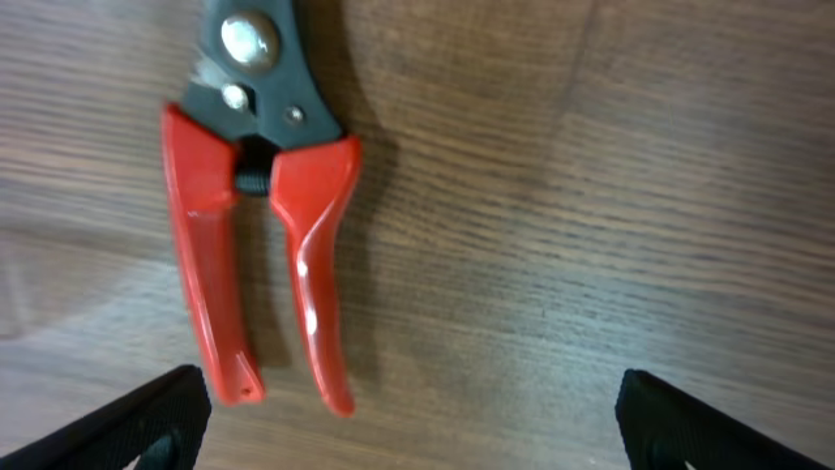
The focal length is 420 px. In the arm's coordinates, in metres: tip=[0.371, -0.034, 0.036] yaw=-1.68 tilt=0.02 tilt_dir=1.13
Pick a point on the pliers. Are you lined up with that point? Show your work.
Pliers: pixel (251, 109)
Where the gripper would land: (417, 284)
Error right in the image ≈ -0.041 m
Error up in the image ≈ 0.056 m
Image right, in the arm's axes = (cos(yaw), sin(yaw)) = (cos(-1.68), sin(-1.68)) = (-0.109, -0.994)
Image up, in the arm's axes = (-sin(yaw), cos(yaw)) = (0.994, -0.109)
Move = error right × image right + error up × image up = -0.041 × (-0.109, -0.994) + 0.056 × (0.994, -0.109) = (0.060, 0.035) m
Goal = tip + move = (0.371, -0.034) + (0.060, 0.035) = (0.431, 0.001) m
Distance to move = √(0.060² + 0.035²) = 0.069 m
Lined up (within 0.02 m)? 0.069 ≥ 0.02, so no
